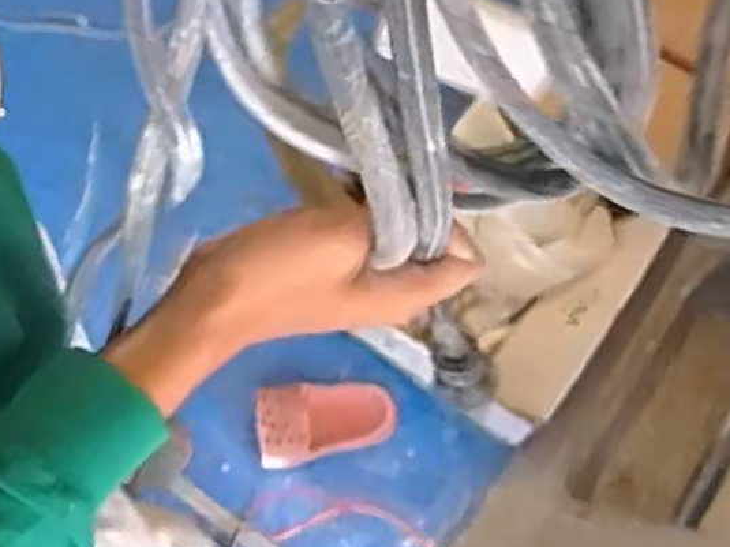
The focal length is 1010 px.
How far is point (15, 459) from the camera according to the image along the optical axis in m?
0.383

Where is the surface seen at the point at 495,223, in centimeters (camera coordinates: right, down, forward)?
(18.3, -7.2, 144.7)

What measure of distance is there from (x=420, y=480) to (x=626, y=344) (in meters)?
0.342

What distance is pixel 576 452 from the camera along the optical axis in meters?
1.389

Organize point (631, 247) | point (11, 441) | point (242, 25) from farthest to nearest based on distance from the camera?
point (631, 247) → point (11, 441) → point (242, 25)

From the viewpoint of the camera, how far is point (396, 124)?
0.330 metres

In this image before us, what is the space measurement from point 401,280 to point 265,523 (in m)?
1.062

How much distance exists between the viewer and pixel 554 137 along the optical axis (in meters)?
0.280

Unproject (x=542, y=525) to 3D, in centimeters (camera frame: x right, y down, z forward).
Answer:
(21.7, 31.2, 128.7)

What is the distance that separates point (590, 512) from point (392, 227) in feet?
3.298

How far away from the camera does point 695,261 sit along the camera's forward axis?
141.4 cm

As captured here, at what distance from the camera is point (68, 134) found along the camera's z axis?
5.288 ft

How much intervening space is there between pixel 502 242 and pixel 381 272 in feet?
3.364

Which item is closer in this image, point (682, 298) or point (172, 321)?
point (172, 321)

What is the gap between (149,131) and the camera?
37.1 cm

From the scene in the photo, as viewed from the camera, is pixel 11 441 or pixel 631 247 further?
pixel 631 247

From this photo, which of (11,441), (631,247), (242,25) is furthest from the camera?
(631,247)

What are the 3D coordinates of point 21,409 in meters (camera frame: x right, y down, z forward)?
(-0.138, 0.055, 0.398)

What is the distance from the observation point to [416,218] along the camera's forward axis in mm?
381

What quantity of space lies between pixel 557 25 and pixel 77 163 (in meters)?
1.441

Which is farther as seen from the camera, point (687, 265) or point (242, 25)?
point (687, 265)

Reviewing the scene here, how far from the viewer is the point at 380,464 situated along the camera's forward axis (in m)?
1.451

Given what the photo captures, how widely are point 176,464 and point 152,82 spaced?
3.447ft
